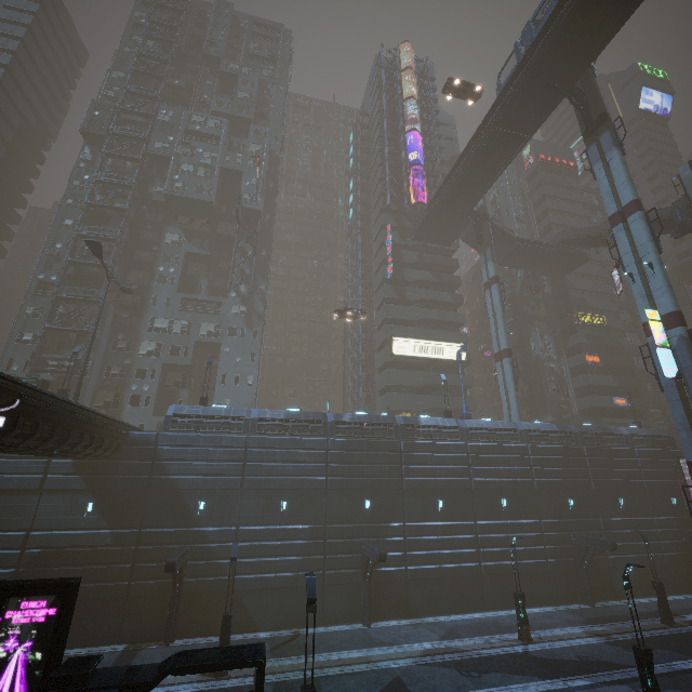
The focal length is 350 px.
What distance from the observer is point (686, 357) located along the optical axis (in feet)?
69.3

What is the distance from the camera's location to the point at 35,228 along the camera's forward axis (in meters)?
71.5

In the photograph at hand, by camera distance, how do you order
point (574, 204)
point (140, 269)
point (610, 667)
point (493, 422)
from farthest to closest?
1. point (574, 204)
2. point (140, 269)
3. point (493, 422)
4. point (610, 667)

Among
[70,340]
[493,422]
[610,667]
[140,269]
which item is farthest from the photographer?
[140,269]

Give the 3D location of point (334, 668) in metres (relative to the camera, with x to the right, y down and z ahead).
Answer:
(-0.58, 16.50, 17.69)

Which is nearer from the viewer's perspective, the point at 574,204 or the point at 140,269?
the point at 140,269

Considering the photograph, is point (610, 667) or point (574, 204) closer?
point (610, 667)

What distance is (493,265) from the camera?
4075 centimetres

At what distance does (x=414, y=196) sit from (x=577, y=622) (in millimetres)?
52277

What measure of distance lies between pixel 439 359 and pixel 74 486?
37.5 metres

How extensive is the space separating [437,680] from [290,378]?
5245 centimetres

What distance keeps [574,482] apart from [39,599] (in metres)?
35.8

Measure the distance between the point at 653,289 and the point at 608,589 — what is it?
24110 millimetres

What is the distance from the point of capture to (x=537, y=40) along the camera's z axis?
27.7 metres

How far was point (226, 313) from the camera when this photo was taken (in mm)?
42969

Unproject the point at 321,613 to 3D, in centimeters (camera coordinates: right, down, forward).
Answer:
(-161, 1770, 2289)

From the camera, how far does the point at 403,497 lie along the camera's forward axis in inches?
1051

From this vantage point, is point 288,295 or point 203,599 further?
point 288,295

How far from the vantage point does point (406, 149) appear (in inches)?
2078

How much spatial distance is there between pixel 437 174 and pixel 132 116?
4566cm

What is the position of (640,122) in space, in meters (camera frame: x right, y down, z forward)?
(61.05, -46.26, 71.69)

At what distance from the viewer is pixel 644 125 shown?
235ft

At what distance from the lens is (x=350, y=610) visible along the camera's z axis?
23359 millimetres
